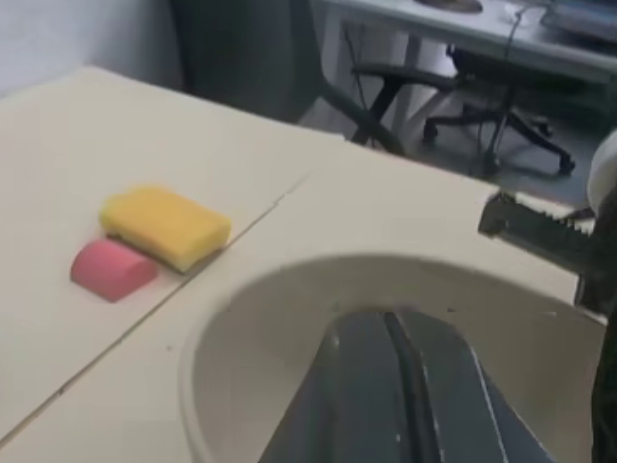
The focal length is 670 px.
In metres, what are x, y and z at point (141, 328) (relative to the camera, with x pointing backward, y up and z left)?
(-0.460, -0.067, 0.114)

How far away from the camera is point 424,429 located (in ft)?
0.208

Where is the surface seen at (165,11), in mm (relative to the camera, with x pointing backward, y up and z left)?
(-977, 309, 201)

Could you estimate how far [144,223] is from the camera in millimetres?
528

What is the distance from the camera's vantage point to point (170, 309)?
48.1cm

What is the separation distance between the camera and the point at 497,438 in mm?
64

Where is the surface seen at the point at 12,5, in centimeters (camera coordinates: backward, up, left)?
(-79.4, 25.6, 33.6)

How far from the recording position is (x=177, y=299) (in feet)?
1.616

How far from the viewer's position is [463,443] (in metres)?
0.063

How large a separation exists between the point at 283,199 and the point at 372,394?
0.594 metres

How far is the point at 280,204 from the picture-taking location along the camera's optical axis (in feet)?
2.122

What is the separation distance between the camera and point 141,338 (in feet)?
1.475

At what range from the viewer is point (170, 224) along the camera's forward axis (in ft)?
1.733
